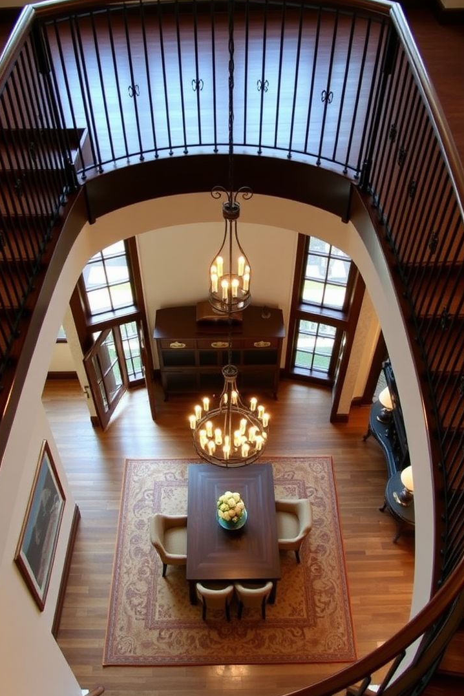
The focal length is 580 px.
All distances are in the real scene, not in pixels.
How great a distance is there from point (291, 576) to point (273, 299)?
129 inches

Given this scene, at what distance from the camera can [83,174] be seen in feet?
12.3

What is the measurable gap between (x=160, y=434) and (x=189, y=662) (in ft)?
8.88

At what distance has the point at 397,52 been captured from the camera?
10.5 ft

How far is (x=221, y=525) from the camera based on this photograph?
5.66 metres

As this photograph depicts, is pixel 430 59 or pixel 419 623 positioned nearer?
pixel 419 623

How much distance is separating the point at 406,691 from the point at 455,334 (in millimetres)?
1590

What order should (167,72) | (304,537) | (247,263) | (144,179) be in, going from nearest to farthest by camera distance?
(247,263)
(144,179)
(167,72)
(304,537)

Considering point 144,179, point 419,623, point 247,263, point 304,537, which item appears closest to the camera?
point 419,623

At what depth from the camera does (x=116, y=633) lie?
5471 mm

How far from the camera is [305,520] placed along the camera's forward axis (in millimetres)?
5758

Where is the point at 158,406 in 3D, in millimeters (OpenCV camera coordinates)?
(-964, 775, 7583)

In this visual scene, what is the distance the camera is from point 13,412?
2.72 metres

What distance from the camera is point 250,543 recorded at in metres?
5.57

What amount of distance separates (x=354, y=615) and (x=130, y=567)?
2299mm

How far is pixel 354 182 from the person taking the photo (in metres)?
3.64

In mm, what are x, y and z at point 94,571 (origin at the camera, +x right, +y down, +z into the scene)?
(-1429, 2316, 5930)

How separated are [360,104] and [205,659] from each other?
490 centimetres

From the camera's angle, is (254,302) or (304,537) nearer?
(304,537)

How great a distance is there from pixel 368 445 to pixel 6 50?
228 inches

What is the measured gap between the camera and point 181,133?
4.06 meters

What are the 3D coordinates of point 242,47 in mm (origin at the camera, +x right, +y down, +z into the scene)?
(84, -2426, 4757)

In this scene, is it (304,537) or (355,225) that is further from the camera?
(304,537)
